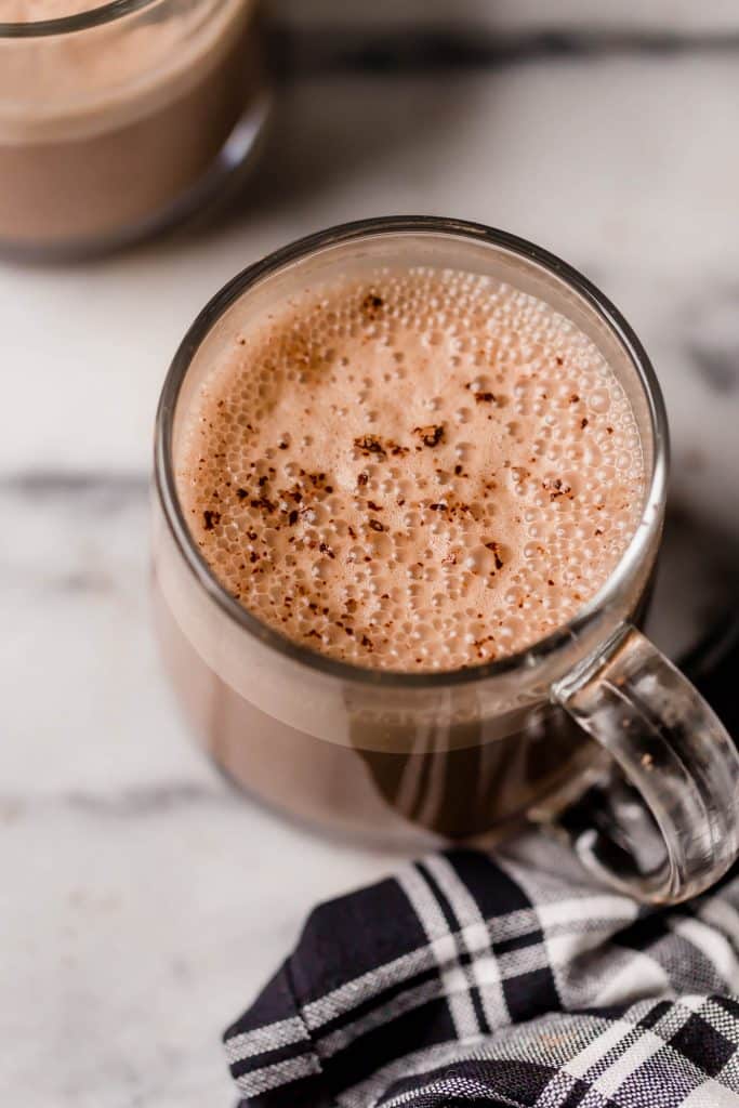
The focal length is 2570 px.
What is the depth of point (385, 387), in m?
0.45
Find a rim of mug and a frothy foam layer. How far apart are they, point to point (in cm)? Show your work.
Rim of mug: pixel (433, 229), depth ~ 44.0 cm
Frothy foam layer: pixel (413, 471), depth ~ 44.2 cm
Gap across the image ~ 4.1 cm
Depth gap = 44.2 - 44.0 = 0.2 cm
Straight-line distance = sqrt(gap across the image**2 + depth gap**2) = sqrt(4.1**2 + 0.2**2) = 4.1 cm
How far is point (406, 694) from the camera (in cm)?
41.1
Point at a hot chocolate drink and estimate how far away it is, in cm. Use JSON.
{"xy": [394, 531], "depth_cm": 43.8}
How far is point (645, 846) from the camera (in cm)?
48.2
